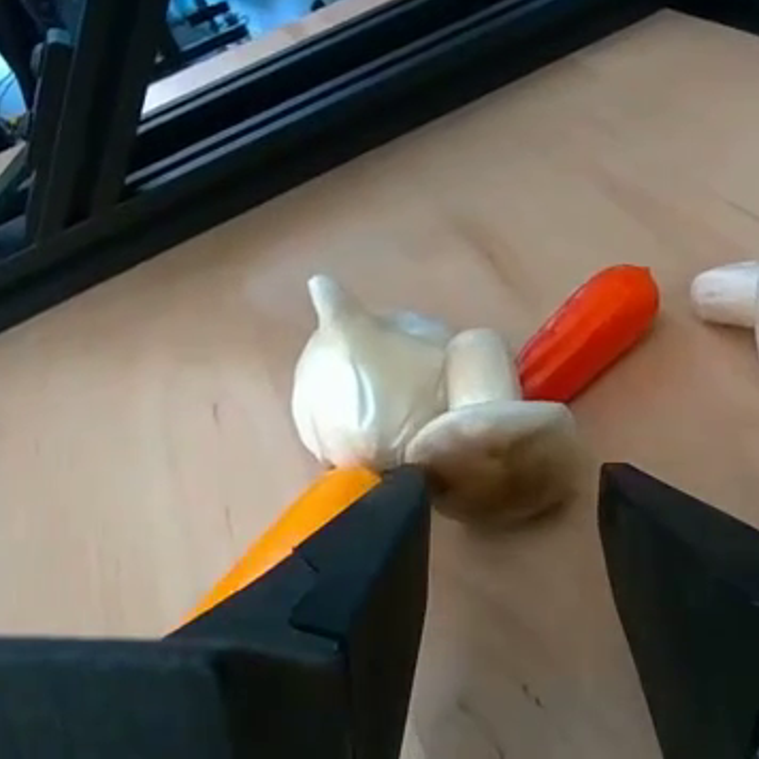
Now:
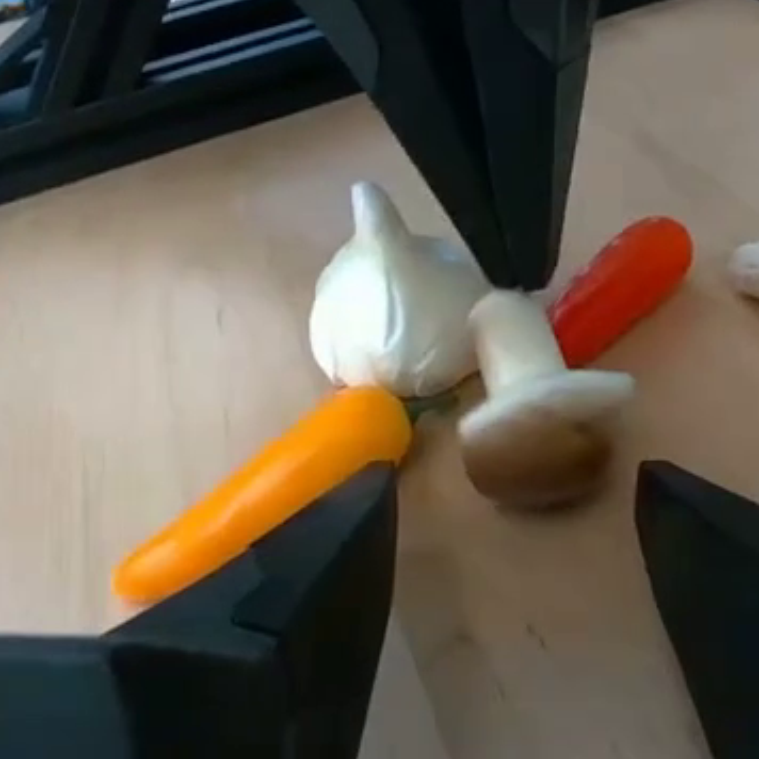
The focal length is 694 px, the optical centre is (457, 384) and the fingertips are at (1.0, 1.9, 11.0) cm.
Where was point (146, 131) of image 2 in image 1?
[133, 239]
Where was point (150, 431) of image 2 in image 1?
[161, 535]
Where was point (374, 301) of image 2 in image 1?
[345, 386]
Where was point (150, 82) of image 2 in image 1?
[133, 192]
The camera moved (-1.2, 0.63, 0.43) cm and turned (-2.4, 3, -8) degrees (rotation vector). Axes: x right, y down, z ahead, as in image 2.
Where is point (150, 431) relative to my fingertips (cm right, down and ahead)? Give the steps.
Same point in image 1: (161, 535)
Lens distortion: small
Corrected for the turn = (161, 535) rotated by (2.4, -3, 8) degrees = (103, 462)
Disparity in x = 103 − 150 = -47 px
Pixels from centre = 103 − 457 = -354 px
Depth = (focal length × move right − pixels from centre × move ahead) ÷ disparity = (694 × (-1.2) − (-354) × 0.43) ÷ (-47) = (-832.8 − (-152.22)) ÷ (-47) = -680.58 ÷ (-47) = 14.5 cm
Right of the camera = (x − centre x) × depth ÷ focal length = (150 − 457) × 14.5 ÷ 694 = -6.4 cm
Down from the camera = (y − centre y) × depth ÷ focal length = (431 − 384) × 14.5 ÷ 694 = 1.0 cm
Offset = (right, down, depth) − fingertips = (-6.4, 1.0, 14.5) − (1.0, 1.9, 11.0) = (-7.4, -0.9, 3.5) cm
Between the fingers? no
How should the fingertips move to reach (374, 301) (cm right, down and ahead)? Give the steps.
Same point in image 1: (345, 386)
Lens distortion: small
Corrected for the turn = (345, 386) rotated by (2.4, -3, 8) degrees = (310, 339)
Disparity in x = 310 − 374 = -64 px
Pixels from centre = 310 − 457 = -147 px
Depth = (focal length × move right − pixels from centre × move ahead) ÷ disparity = (694 × (-1.2) − (-147) × 0.43) ÷ (-64) = (-832.8 − (-63.21)) ÷ (-64) = -769.59 ÷ (-64) = 12.0 cm
Right of the camera = (x − centre x) × depth ÷ focal length = (374 − 457) × 12.0 ÷ 694 = -1.4 cm
Down from the camera = (y − centre y) × depth ÷ focal length = (301 − 384) × 12.0 ÷ 694 = -1.4 cm
Offset = (right, down, depth) − fingertips = (-1.4, -1.4, 12.0) − (1.0, 1.9, 11.0) = (-2.4, -3.3, 1.0) cm
Between the fingers? no
